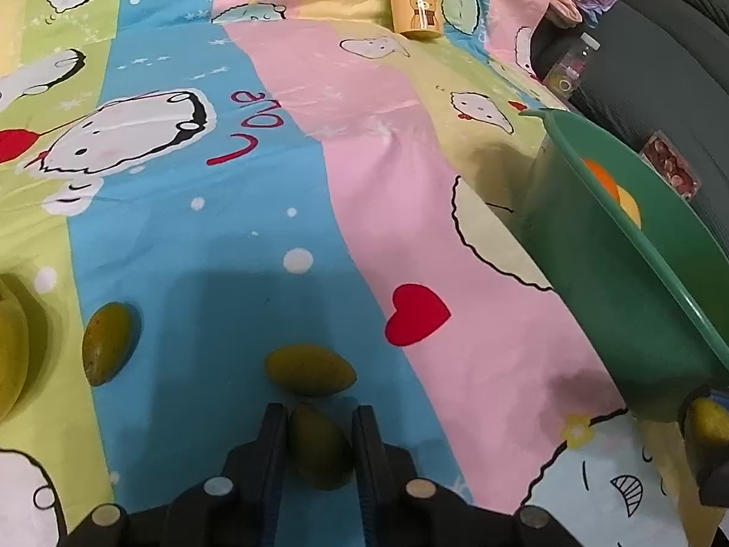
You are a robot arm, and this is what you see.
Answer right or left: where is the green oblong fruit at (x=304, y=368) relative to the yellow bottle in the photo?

left

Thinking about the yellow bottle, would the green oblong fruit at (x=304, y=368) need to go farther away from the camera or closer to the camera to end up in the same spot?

farther

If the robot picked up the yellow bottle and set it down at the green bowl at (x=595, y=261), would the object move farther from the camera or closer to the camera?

closer

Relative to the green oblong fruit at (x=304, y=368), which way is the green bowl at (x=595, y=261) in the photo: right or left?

right

